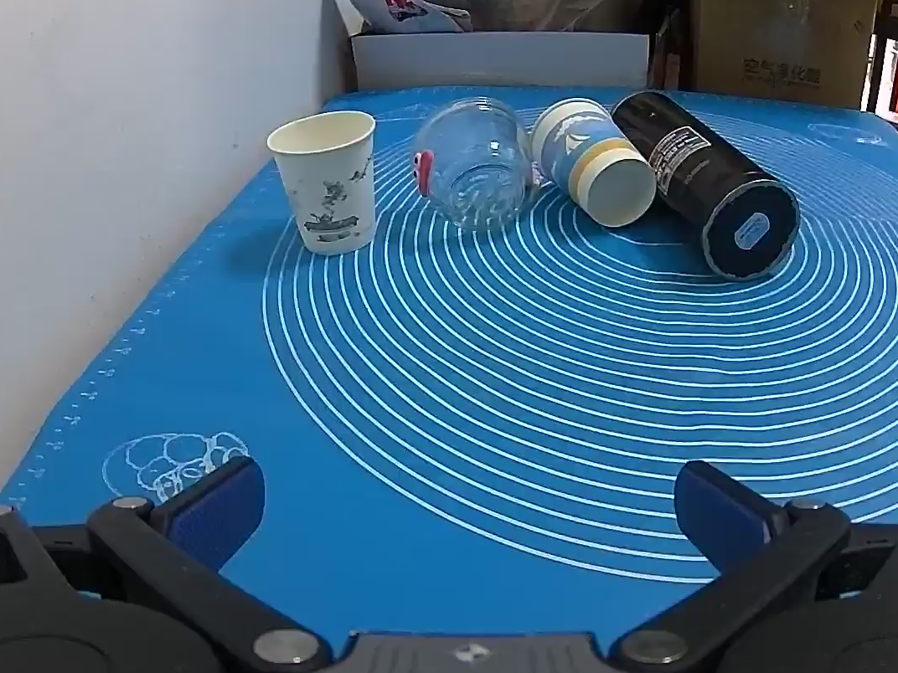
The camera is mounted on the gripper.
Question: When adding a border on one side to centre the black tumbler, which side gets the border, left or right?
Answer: right

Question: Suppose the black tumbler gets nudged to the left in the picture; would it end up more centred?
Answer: yes

